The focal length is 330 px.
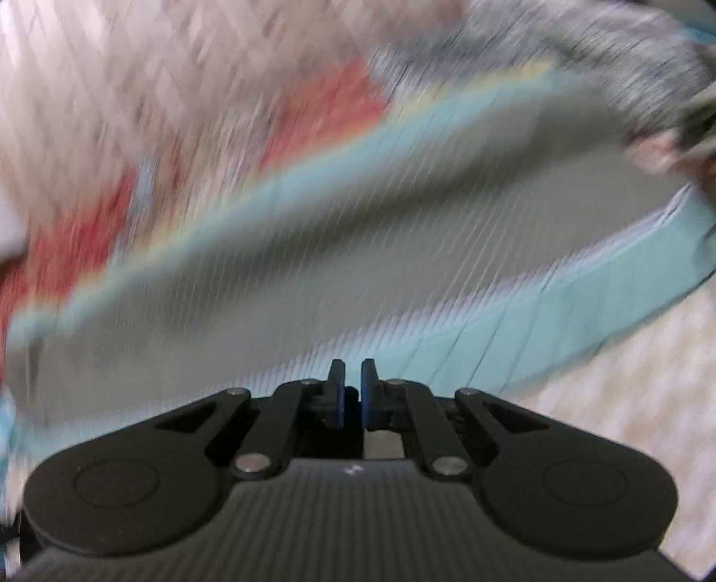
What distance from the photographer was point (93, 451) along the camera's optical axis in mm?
48

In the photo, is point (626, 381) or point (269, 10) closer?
point (626, 381)

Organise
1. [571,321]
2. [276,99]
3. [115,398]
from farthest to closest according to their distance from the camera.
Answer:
[276,99] > [115,398] > [571,321]

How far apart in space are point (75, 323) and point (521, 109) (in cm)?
82.1

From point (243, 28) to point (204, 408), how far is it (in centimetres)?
107.2

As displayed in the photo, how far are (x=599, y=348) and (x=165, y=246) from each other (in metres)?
0.510

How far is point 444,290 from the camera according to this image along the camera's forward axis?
0.272 meters

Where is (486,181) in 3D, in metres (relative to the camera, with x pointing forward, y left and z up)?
(0.326, -0.142, 0.118)

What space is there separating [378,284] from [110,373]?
0.474 m

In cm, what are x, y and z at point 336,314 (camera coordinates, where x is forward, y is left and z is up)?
(31.2, 1.6, -2.2)

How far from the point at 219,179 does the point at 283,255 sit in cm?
27.8

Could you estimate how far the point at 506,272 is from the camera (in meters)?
0.255

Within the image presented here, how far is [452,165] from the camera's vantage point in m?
0.327

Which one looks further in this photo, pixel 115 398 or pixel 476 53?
pixel 476 53

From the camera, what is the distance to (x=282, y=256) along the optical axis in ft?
1.243

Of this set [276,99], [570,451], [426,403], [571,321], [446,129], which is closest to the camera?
[570,451]

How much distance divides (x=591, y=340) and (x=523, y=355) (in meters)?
0.051

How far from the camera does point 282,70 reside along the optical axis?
0.844 meters

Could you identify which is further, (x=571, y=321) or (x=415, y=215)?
(x=415, y=215)

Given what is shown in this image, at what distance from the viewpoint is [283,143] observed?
1.667ft

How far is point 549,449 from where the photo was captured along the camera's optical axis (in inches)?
2.17

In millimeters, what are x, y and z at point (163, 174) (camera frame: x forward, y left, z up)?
(694, 471, 286)

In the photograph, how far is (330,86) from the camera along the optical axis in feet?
2.146
